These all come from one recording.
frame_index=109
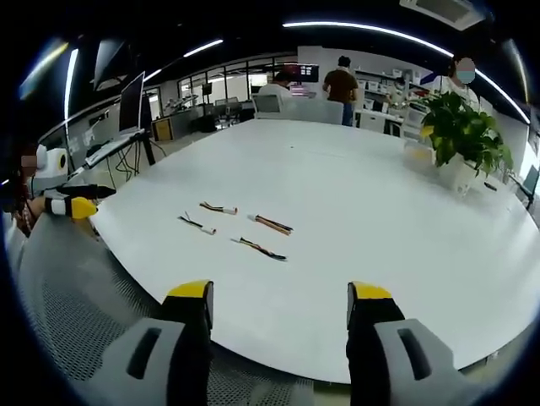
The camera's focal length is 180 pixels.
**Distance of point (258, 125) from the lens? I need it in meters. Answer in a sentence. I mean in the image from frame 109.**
From the lens, point (258, 125) is about 1.038 m away.

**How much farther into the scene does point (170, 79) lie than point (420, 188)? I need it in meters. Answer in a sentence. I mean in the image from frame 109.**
The additional distance from the camera to point (170, 79), beyond point (420, 188), is 4.200 m.

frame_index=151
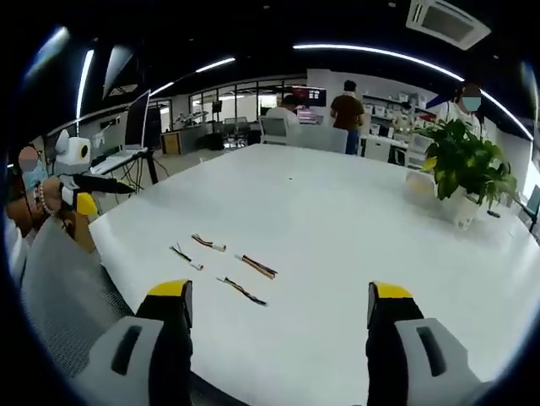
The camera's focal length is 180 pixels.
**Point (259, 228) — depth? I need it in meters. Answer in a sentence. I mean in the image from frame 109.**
Measured from the camera, point (259, 228) is 0.288 m away.

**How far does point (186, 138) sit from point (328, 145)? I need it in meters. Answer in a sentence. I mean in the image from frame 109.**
The vector from point (328, 145) to point (186, 138) has a length of 4.820 m.

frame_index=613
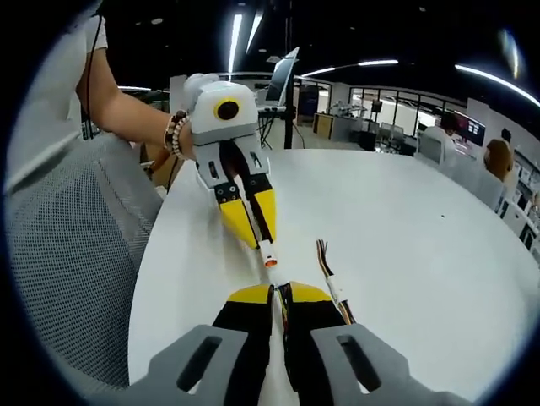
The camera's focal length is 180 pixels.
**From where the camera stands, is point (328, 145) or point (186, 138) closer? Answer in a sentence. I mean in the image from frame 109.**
Between point (186, 138) and point (328, 145), the nearer to the camera turns out to be point (328, 145).

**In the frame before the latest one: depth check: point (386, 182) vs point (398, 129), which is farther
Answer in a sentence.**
Out of point (386, 182) and point (398, 129), the one further from the camera is point (398, 129).

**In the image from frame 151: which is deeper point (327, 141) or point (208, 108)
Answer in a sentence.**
Of point (327, 141) and point (208, 108), the more remote from the camera is point (208, 108).

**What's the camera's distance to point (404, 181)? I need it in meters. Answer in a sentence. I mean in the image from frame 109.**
Seen from the camera, point (404, 181) lies at a depth of 0.411 m.

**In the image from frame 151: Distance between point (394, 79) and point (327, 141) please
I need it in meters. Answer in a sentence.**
The actual distance between point (394, 79) and point (327, 141) is close to 5.405 m.

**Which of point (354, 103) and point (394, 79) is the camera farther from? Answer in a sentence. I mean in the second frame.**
Given point (354, 103) and point (394, 79), the farther one from the lens is point (394, 79).

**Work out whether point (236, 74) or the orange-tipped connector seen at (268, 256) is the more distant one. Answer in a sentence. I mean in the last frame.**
Ranking point (236, 74) and the orange-tipped connector seen at (268, 256) by depth, the farther comes out as point (236, 74).

